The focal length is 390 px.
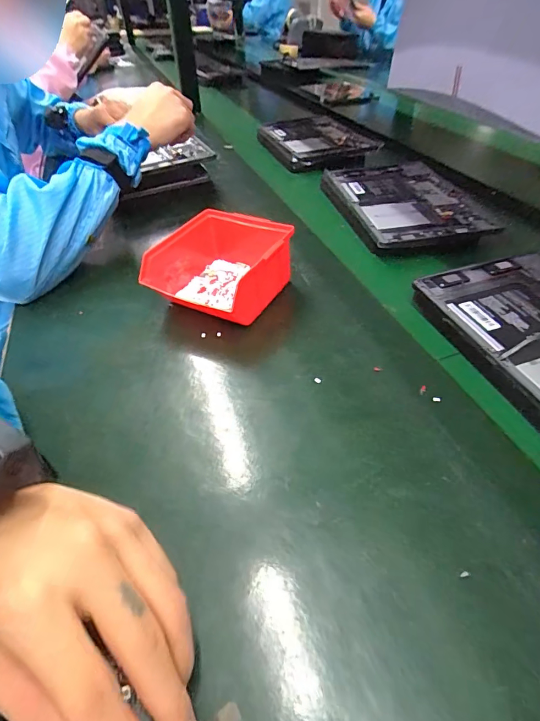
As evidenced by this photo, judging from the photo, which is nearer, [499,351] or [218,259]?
[499,351]

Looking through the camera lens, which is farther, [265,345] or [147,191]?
[147,191]

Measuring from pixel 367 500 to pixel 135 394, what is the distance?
217mm

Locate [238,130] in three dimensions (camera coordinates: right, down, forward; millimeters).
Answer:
(-97, -706, 1195)

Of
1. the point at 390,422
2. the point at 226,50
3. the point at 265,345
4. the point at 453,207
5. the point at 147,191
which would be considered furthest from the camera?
the point at 226,50

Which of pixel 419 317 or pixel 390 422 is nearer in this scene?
pixel 390 422

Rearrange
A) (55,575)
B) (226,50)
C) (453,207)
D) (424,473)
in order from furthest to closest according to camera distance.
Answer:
1. (226,50)
2. (453,207)
3. (424,473)
4. (55,575)

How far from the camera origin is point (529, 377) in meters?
0.33

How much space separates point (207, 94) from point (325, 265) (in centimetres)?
111.7

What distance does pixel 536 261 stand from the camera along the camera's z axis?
438 millimetres

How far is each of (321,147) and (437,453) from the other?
2.293 ft

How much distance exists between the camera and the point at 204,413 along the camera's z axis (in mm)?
334

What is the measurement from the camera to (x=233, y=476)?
0.960ft

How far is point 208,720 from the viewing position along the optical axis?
0.646ft

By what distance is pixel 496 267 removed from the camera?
0.44 metres

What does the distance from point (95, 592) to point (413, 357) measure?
0.991ft

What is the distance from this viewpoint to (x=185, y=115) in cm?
55.9

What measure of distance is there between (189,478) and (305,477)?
8.7 centimetres

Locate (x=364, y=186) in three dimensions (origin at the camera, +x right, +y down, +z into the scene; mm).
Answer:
(153, -281, 631)

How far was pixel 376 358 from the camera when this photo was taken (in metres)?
0.36

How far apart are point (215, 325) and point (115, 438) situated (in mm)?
153

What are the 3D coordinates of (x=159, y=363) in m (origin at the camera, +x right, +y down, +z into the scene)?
(-0.109, 0.003, 0.382)

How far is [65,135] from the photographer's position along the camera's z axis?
0.80m
